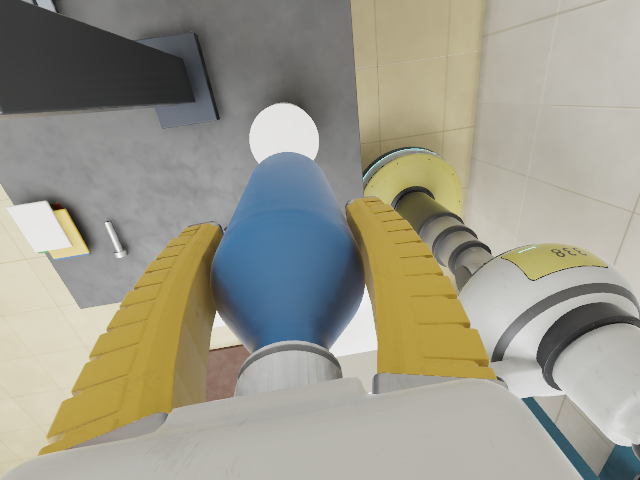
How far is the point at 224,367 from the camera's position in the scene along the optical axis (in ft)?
6.114

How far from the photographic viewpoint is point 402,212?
1.144 m

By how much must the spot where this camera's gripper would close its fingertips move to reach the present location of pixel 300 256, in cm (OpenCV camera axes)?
(1.1, 0.9, -5.9)

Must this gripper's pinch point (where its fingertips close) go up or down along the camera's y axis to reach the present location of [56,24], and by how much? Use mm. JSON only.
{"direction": "up", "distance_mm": 140}

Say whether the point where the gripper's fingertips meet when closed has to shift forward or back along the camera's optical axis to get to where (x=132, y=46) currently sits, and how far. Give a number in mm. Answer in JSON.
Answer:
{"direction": "forward", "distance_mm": 122}

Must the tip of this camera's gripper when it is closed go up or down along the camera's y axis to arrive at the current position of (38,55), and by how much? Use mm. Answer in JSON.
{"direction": "up", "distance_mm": 108}

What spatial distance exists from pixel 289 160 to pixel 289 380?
0.171m

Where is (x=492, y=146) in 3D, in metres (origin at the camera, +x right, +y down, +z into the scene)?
(0.750, -0.407, 1.274)

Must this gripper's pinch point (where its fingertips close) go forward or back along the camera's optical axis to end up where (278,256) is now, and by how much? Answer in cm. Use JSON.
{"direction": "back", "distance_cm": 6.0}

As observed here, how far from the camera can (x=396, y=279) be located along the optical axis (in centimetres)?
9.1

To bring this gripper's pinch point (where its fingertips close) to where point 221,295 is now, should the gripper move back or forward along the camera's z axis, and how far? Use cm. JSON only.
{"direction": "back", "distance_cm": 5.1}

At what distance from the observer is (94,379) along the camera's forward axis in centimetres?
7.1

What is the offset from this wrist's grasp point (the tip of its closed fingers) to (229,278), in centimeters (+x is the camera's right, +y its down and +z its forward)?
(-1.6, 1.8, -5.5)

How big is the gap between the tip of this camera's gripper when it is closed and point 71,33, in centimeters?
21.6

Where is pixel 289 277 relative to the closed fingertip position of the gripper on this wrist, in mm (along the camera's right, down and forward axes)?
(8, 16, -64)

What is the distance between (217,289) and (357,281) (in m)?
0.058

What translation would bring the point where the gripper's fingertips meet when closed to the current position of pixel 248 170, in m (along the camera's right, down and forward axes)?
(-0.112, -0.124, 0.367)

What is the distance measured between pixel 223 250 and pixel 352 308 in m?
0.058

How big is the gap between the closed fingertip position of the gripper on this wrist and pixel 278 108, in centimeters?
29.9

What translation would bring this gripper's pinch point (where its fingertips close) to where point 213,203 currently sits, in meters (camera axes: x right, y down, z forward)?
(-0.183, -0.066, 0.387)
